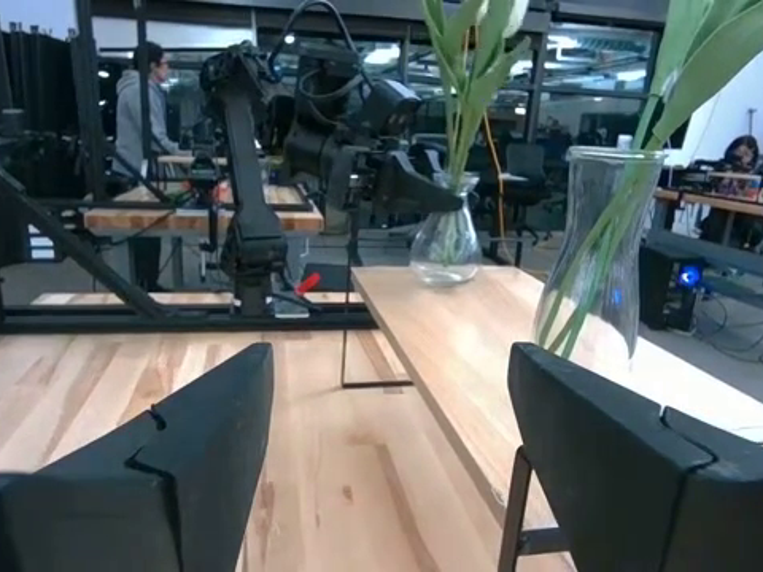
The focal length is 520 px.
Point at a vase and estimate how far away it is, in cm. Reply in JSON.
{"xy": [444, 248], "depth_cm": 48.8}
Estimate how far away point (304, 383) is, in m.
0.615
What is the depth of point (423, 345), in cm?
37.0
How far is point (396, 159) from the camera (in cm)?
46.7
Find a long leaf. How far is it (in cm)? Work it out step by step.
Location: (733, 48)
Edges: (713, 35), (742, 69)
Size in pixels = √((742 − 713)² + (69 − 35)²) = 45 px
Real size ≈ 1.9 cm
Distance = focal length × real size ÷ size in pixels = 520 × 1.9 ÷ 45 = 22.0 cm
